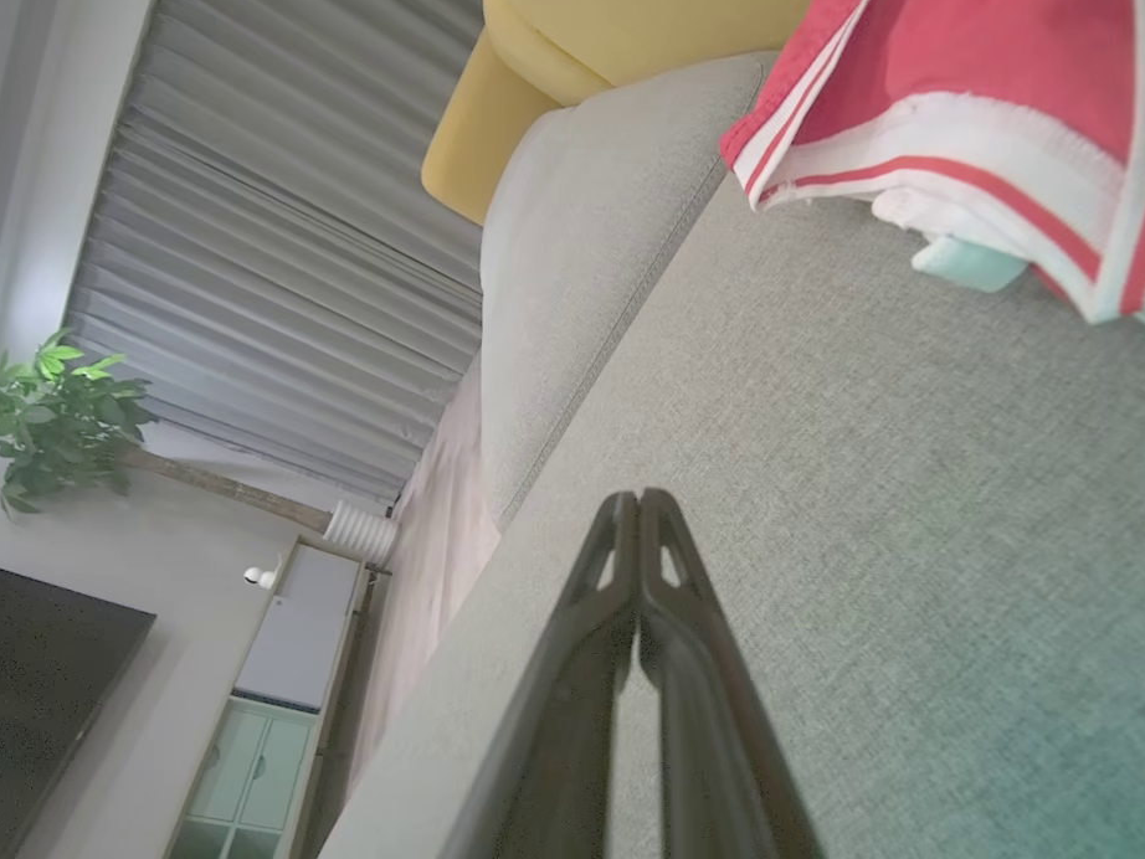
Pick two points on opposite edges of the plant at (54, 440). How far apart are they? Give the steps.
True span ≈ 73.7 cm
Edges: (26, 513), (85, 361)
Span in the image = √((85 − 26)² + (513 − 361)²) = 163 px
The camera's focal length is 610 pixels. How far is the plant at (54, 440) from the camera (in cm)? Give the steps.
Distance from the camera = focal length × true span ÷ span in the image = 610 × 73.7 ÷ 163 = 275.8 cm
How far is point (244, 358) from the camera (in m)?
3.50
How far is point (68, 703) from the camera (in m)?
2.03
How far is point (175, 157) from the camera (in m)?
2.96
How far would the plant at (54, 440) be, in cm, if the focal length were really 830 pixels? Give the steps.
Distance from the camera = focal length × true span ÷ span in the image = 830 × 73.7 ÷ 163 = 375.3 cm
